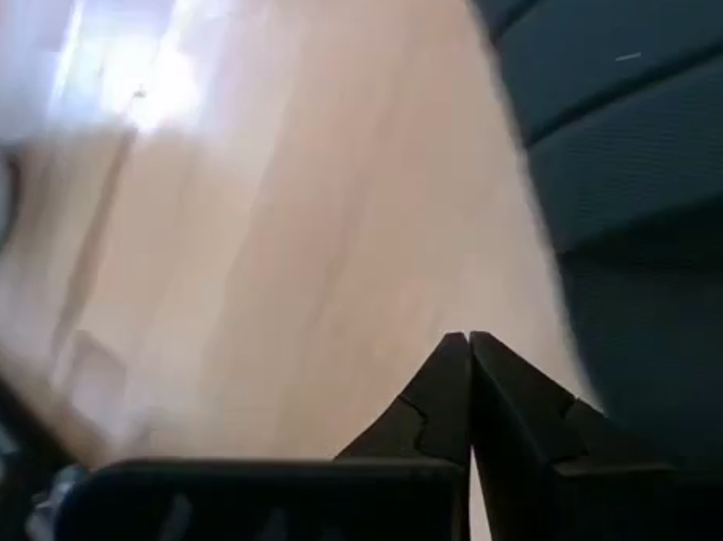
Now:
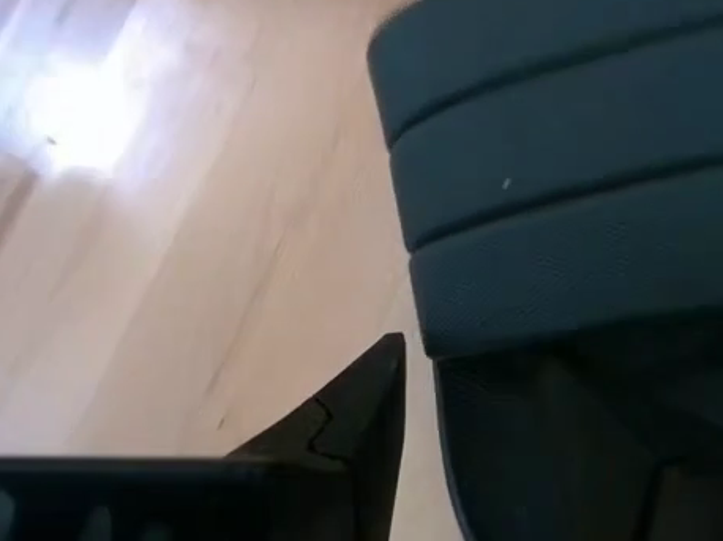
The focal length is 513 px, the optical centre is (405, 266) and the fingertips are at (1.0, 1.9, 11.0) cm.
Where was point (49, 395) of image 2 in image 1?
[182, 321]
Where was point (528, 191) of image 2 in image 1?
[645, 61]
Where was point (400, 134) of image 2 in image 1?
[509, 23]
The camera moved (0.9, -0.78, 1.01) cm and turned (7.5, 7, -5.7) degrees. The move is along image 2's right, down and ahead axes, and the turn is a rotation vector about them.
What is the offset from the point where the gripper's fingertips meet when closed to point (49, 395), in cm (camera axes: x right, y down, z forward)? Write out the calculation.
In image 1: (182, 321)
Lens distortion: small
With the camera's turn undone = (182, 321) rotated by (-7.5, -7, 5.7) degrees = (89, 368)
Parallax in x = 89 - 49 = 40 px
Pixels from centre = 89 - 405 = -316 px
Depth = (focal length * move right - pixels from centre * move ahead) / parallax = (513 * 0.9 - (-316) * 1.01) / 40 = (461.7 - (-319.16)) / 40 = 780.86 / 40 = 19.5 cm
Right of the camera: about -13.7 cm
Down from the camera: about 5.0 cm
From the fingertips = (right, down, depth) - fingertips = (-13.7, 5.0, 19.5) - (1.0, 1.9, 11.0) = (-14.7, 3.1, 8.5) cm
Is that point where the fingertips would close? no
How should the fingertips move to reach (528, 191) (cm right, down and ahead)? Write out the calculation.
In image 1: (645, 61)
Lens distortion: too large to triangulate
Depth: about 9.3 cm
Right of the camera = (x - centre x) * depth / focal length = (528 - 405) * 9.3 / 513 = 2.2 cm
Down from the camera = (y - centre y) * depth / focal length = (191 - 266) * 9.3 / 513 = -1.4 cm
From the fingertips = (right, down, depth) - fingertips = (2.2, -1.4, 9.3) - (1.0, 1.9, 11.0) = (1.2, -3.3, -1.7) cm
Is that point where the fingertips would close? no
